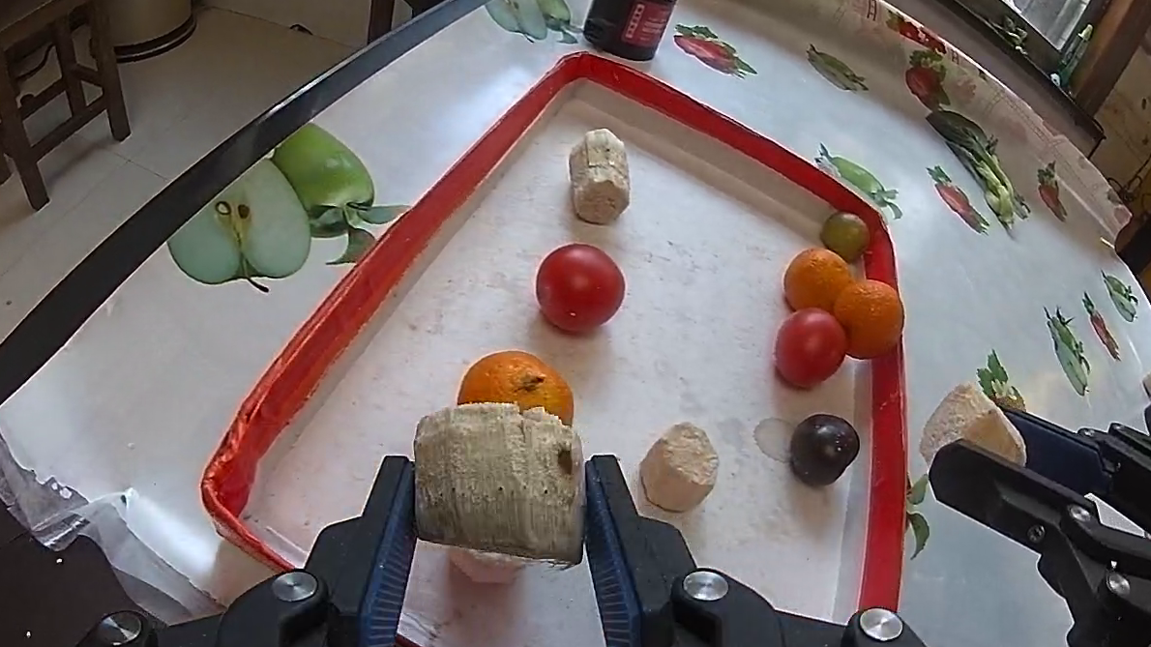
Question: Which way, left or right in the camera's view, would the dark plum seen at column 825, row 450 move if kicked on the side turned away from the beige chunk seen at column 501, row 488?
A: right
B: left
Answer: B: left

Question: A rope from the camera is just long enough to reach the green fruit seen at column 844, row 232. Would it reach the dark plum seen at column 825, row 450 too?
A: no
B: yes
Answer: B: yes

Question: Which way, right or left, should you tell someone standing behind the camera and facing the same way to turn so the wooden stool seen at column 35, row 44 is straight ahead?
A: right
B: left
Answer: B: left

Question: To guard the beige chunk seen at column 501, row 488 against a sideways collision with the wooden stool seen at column 35, row 44, on which side of the beige chunk seen at column 501, row 488 should a bumper go, right or left?
A: right
B: left
Answer: B: left

Question: For a time-of-flight sensor at the lens, would the wooden stool seen at column 35, row 44 or the green fruit seen at column 844, row 232 return its echo later? Pick the wooden stool seen at column 35, row 44 or the green fruit seen at column 844, row 232.
A: the wooden stool
B: the green fruit
Answer: A: the wooden stool

